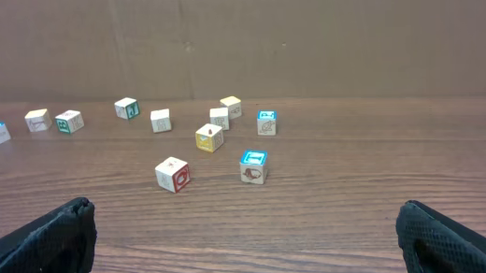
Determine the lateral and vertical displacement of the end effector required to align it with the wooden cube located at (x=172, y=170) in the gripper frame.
Left 10.3cm, then down 16.1cm.
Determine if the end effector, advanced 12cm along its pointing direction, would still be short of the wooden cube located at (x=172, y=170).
Yep.
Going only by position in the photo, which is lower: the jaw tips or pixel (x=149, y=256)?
Pixel (x=149, y=256).
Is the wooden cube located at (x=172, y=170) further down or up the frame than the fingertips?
Up.
